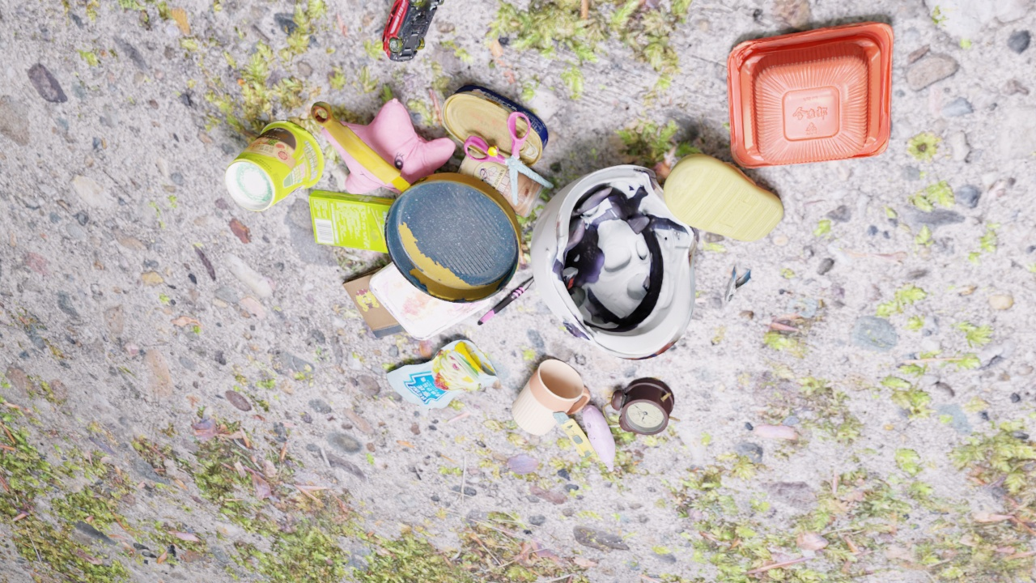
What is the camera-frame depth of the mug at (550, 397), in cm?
123.4
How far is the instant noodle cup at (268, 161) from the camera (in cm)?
109.9
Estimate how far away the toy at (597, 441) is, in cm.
124.4
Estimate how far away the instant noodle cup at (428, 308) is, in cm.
117.4
